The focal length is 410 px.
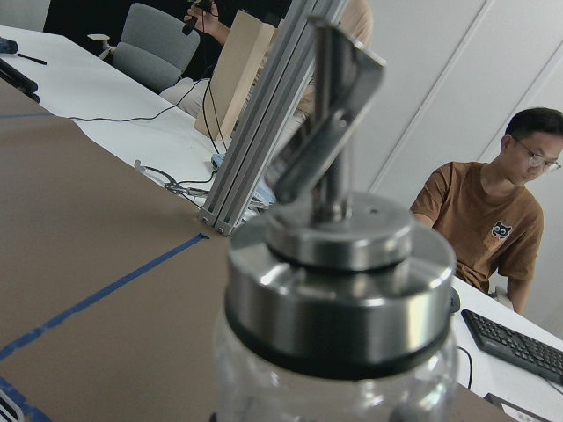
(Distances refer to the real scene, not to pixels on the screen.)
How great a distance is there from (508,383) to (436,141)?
1713 millimetres

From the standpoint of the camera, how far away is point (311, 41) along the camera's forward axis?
1.761ft

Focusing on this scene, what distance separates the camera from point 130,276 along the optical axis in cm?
49.9

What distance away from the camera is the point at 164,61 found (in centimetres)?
250.6

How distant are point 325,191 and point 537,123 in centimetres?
151.7

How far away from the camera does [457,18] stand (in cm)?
215.9

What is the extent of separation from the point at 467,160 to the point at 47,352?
235.5cm

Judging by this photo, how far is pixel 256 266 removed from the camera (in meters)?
0.202

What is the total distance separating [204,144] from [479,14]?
1.730m

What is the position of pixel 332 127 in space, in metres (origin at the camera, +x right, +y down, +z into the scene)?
(0.023, -0.037, 0.183)

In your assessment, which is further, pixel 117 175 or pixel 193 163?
pixel 193 163

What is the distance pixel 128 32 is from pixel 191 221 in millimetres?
2280

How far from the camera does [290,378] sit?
19.8 cm

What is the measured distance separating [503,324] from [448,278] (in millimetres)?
1050

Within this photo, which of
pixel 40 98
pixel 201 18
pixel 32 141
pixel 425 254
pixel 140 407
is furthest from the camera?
pixel 201 18

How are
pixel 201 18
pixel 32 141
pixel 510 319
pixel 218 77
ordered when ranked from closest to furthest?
1. pixel 32 141
2. pixel 510 319
3. pixel 218 77
4. pixel 201 18

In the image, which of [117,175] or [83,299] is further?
[117,175]

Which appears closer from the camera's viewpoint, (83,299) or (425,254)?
(425,254)

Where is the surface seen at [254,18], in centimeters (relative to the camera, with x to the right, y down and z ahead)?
(-8.3, -56.9, 121.1)

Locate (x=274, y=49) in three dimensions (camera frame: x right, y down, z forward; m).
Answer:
(-0.010, -0.218, 0.553)

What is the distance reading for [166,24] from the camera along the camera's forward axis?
96.10 inches

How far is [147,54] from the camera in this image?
249.6cm

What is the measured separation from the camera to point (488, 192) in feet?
5.121
